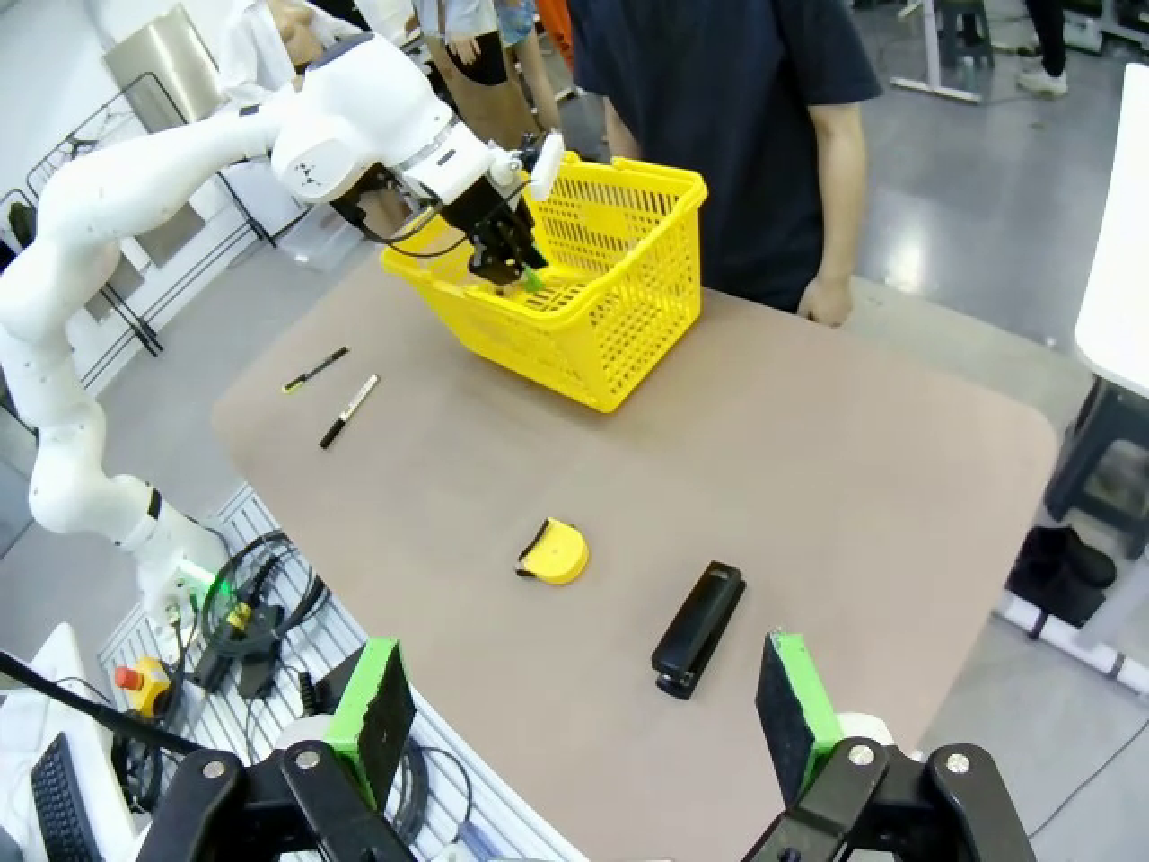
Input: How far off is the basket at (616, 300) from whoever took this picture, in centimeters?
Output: 62.7 cm
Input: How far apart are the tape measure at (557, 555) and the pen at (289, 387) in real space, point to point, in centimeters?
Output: 64.2 cm
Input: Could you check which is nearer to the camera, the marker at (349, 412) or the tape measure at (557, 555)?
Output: The tape measure
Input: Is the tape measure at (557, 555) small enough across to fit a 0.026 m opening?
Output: No
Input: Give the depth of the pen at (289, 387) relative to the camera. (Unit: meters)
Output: 1.017 m
